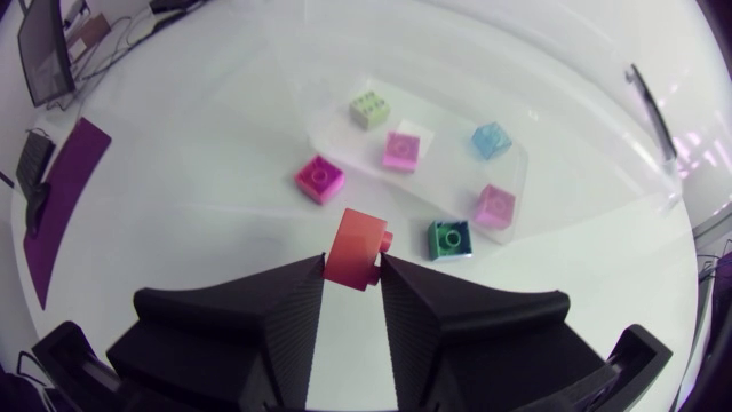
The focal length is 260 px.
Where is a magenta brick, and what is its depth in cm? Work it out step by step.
Location: (318, 179)
Endpoints: (305, 165), (334, 194)
Span in pixels = sqrt((334 - 305)^2 + (194 - 165)^2) = 41 px
Physical span: about 3.7 cm
Distance = focal length * physical span / span in pixels = 260 * 3.7 / 41 = 23.5 cm
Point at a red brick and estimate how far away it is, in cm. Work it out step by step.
Location: (357, 248)
Endpoints: (346, 285), (371, 215)
Span in pixels = sqrt((371 - 346)^2 + (285 - 215)^2) = 74 px
Physical span: about 3.3 cm
Distance = focal length * physical span / span in pixels = 260 * 3.3 / 74 = 11.6 cm
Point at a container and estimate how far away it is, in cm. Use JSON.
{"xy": [520, 172], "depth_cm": 25.5}
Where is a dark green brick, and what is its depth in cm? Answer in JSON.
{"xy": [450, 238], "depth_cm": 20.6}
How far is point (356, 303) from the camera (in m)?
0.197
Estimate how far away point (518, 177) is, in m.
0.251
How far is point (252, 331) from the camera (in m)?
0.042
